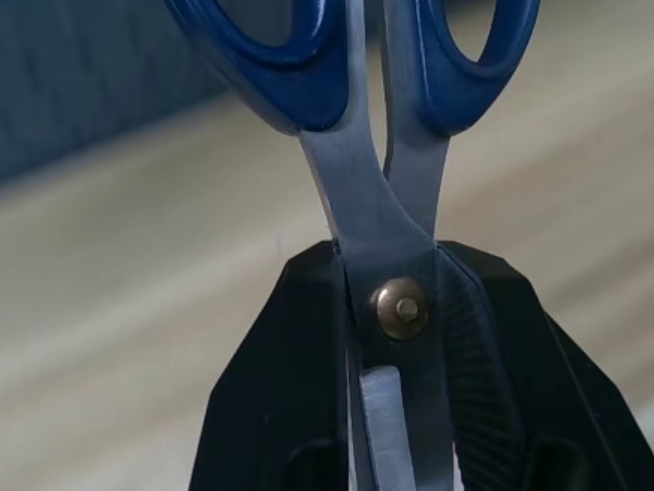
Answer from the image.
Looking at the spot at (250, 433) and the spot at (626, 327), the camera sits closer to the spot at (250, 433).
From the viewpoint of this photo, the spot at (380, 255) is 9.1 cm away.
The vector from the spot at (377, 430) to the spot at (626, 327) has a length of 20.0 cm.
The estimated depth of the spot at (443, 451) from the camera is 9.3 cm.
The spot at (542, 385) sits 6.6 cm from the camera.
The spot at (220, 39) is at a depth of 7.3 cm.
